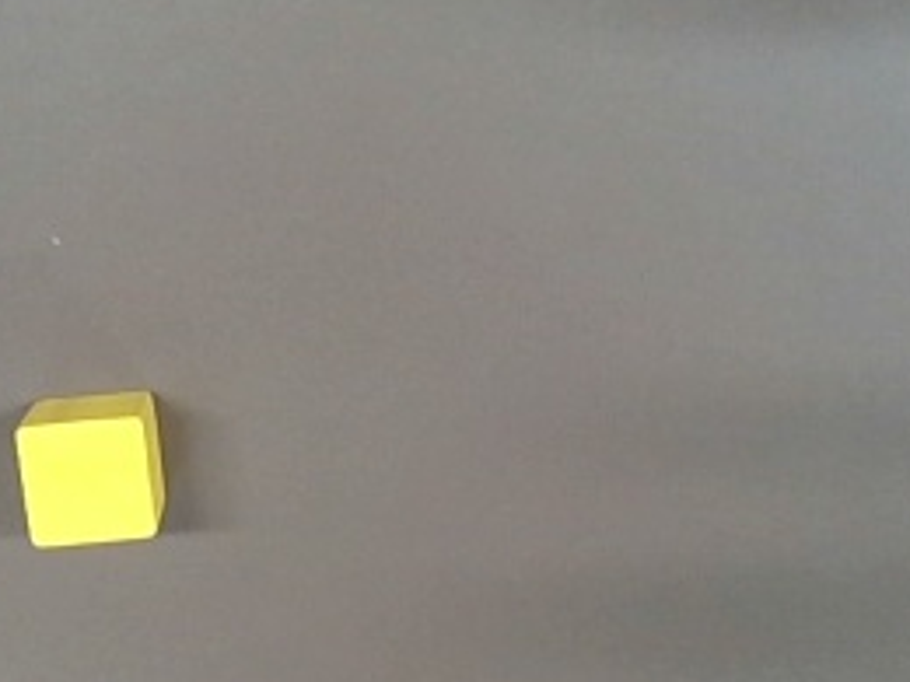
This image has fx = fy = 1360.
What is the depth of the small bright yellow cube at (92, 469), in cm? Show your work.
True size: about 5.3 cm
Edge pixels: (23, 477), (159, 462)
Apparent size = sqrt((159 - 23)^2 + (477 - 462)^2) = 137 px
Depth = focal length * true size / apparent size = 1360 * 5.3 / 137 = 52.6 cm
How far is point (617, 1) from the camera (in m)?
0.530
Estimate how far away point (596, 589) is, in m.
0.592
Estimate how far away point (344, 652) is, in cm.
59.7
